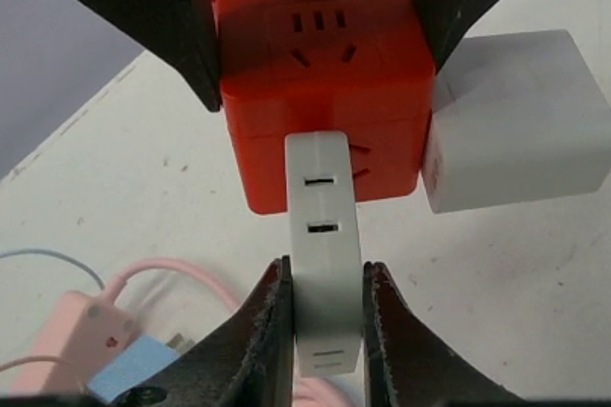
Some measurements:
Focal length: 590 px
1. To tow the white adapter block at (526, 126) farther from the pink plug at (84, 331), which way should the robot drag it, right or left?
right
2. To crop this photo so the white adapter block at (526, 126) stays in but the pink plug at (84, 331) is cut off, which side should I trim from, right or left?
left
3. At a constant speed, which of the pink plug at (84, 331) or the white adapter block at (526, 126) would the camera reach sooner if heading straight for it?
the white adapter block
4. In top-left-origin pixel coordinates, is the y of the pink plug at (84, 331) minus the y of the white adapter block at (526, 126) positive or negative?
positive
